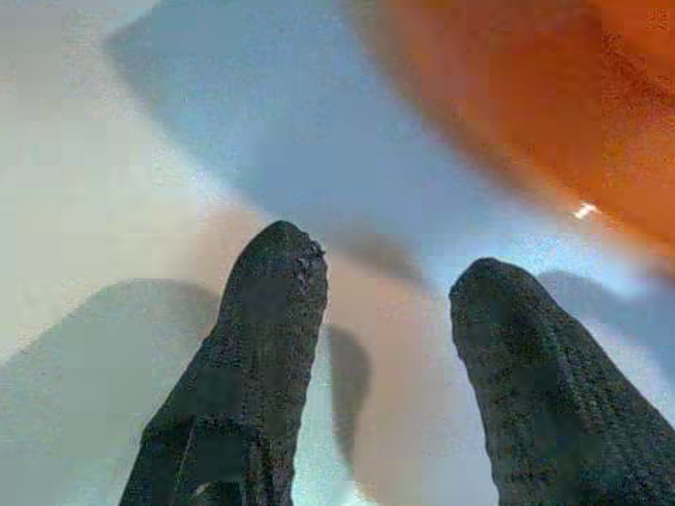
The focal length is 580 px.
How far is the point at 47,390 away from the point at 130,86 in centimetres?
10.1

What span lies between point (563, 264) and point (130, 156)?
0.12 meters

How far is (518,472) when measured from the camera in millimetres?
76

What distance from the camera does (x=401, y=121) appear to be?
6.63 inches

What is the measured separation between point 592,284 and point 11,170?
161 millimetres

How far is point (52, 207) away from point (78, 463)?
0.235 ft

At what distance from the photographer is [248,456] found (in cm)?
6.0

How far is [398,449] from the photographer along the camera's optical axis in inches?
4.52

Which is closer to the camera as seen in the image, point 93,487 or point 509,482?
point 509,482

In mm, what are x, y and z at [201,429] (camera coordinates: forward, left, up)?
(62, 15, -19)

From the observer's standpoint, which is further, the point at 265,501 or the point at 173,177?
the point at 173,177

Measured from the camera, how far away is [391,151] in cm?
16.2

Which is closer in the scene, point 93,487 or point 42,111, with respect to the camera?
point 93,487

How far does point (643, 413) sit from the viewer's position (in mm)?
64

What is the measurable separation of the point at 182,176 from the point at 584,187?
10.7 cm

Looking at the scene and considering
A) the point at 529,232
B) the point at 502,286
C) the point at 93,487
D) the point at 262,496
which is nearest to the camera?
the point at 262,496

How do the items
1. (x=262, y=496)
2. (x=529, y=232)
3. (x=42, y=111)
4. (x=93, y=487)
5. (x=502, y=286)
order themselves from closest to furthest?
(x=262, y=496) → (x=502, y=286) → (x=93, y=487) → (x=529, y=232) → (x=42, y=111)

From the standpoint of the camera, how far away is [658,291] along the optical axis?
136 millimetres

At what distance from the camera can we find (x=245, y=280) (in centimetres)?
8.7

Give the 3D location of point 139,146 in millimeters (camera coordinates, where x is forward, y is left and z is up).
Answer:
(167, 58, 31)

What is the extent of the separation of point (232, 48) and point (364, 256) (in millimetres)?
97

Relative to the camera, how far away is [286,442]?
0.07m

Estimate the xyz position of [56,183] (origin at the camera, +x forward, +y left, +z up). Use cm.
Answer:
(16.0, 8.0, 2.0)
